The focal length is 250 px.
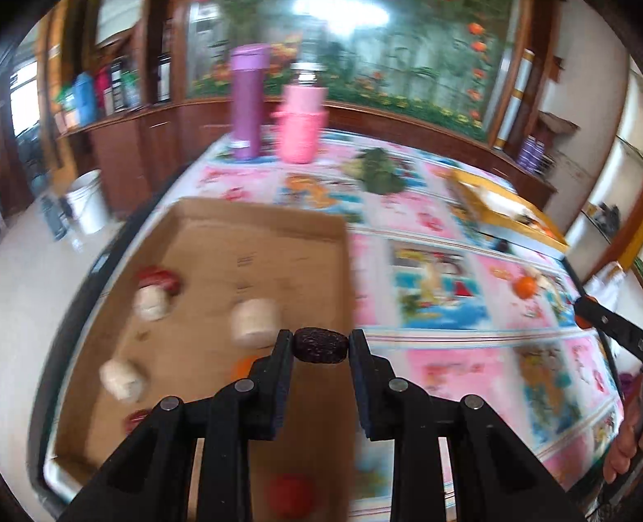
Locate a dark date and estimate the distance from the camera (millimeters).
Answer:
(321, 346), 110 millimeters

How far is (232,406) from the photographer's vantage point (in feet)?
0.20

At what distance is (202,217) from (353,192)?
0.751ft

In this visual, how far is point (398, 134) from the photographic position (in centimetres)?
116.7

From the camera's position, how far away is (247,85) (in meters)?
0.33

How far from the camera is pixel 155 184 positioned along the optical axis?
1.22 metres

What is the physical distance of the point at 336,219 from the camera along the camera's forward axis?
0.27 metres

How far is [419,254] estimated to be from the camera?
0.30 meters

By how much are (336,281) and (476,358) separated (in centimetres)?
16.6

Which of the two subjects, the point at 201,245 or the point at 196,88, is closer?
the point at 201,245

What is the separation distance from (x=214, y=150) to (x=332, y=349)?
0.47 meters

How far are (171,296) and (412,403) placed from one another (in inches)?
8.48

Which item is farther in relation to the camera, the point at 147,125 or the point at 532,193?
the point at 532,193

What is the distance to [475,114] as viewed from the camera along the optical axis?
1.09 meters

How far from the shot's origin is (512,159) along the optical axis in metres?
1.18

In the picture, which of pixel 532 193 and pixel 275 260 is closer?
pixel 275 260

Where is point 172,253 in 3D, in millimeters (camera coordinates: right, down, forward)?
(-163, -10, 243)

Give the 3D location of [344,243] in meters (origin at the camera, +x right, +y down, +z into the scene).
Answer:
(0.024, -0.018, 0.260)
